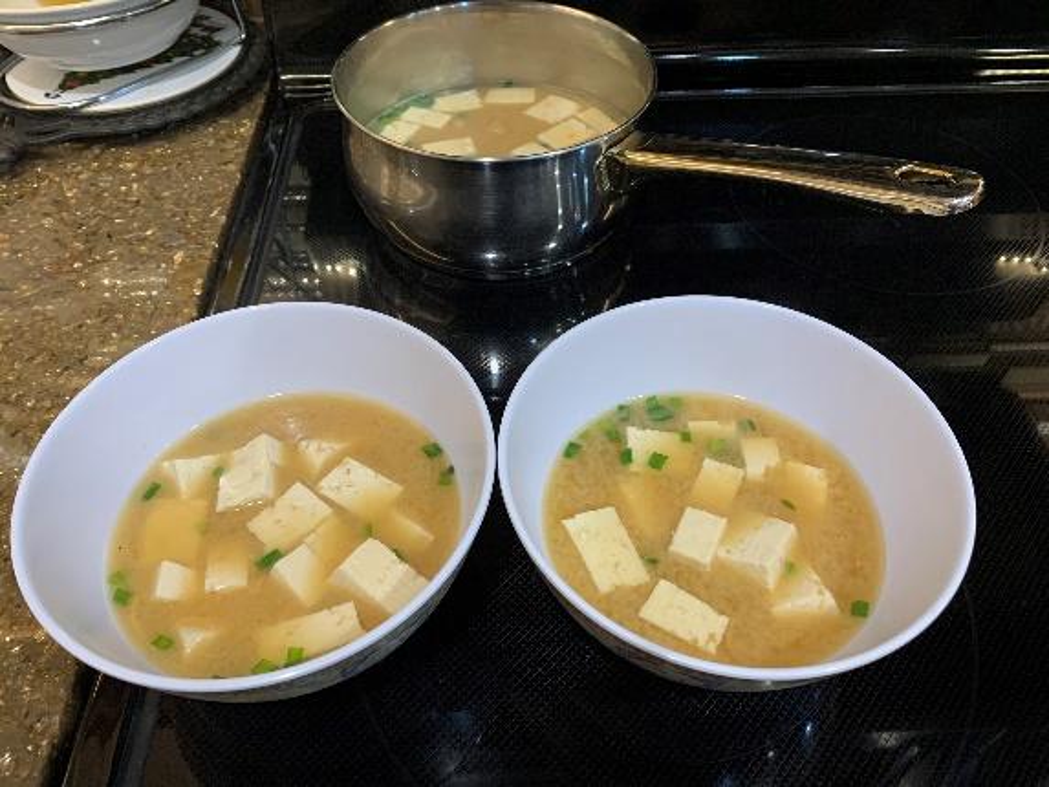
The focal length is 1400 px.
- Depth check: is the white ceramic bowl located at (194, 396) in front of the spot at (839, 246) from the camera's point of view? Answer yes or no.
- Yes
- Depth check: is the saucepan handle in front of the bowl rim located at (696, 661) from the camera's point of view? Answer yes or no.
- No
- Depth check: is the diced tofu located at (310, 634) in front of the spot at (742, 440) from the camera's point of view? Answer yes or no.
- Yes
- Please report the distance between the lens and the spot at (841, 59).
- Roughly 73.8 centimetres
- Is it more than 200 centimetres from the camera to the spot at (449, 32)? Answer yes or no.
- No
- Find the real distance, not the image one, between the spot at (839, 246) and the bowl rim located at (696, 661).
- Roughly 28.8 centimetres
